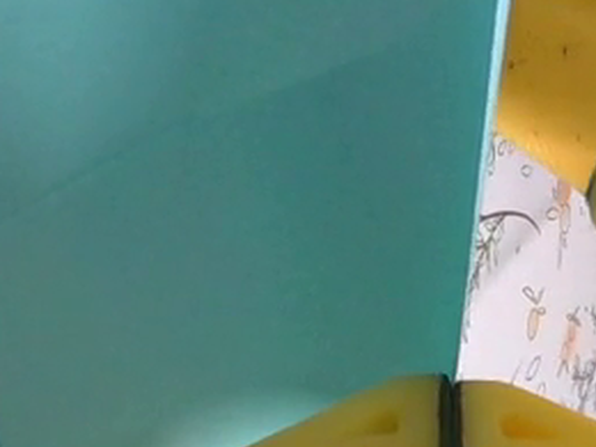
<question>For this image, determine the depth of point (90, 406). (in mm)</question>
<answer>99 millimetres</answer>
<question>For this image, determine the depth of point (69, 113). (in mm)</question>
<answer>91 millimetres</answer>
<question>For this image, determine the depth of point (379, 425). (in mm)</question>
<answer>84 millimetres</answer>
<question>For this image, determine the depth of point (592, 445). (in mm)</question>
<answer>75 millimetres</answer>
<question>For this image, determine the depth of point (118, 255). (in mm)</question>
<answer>98 millimetres</answer>
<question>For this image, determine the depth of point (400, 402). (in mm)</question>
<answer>86 millimetres</answer>
